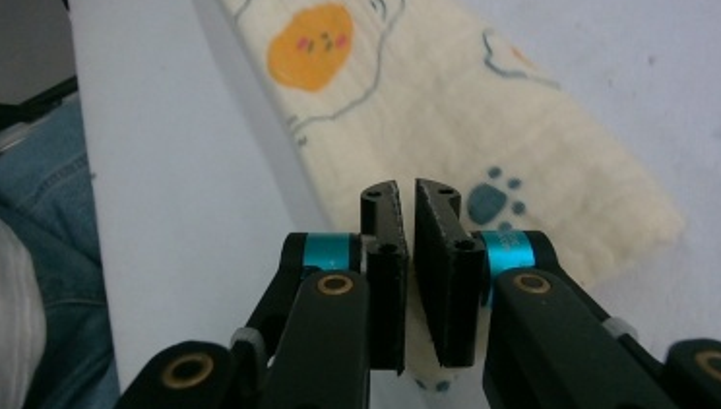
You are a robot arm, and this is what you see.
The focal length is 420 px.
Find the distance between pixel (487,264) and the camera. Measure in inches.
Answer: About 3.0 in.
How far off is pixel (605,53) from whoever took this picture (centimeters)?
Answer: About 13.7 cm.
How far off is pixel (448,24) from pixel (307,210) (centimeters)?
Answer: About 8.6 cm.
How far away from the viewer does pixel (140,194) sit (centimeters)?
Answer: About 16.6 cm.
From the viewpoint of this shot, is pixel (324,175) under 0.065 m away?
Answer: No.
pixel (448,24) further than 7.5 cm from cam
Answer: Yes.
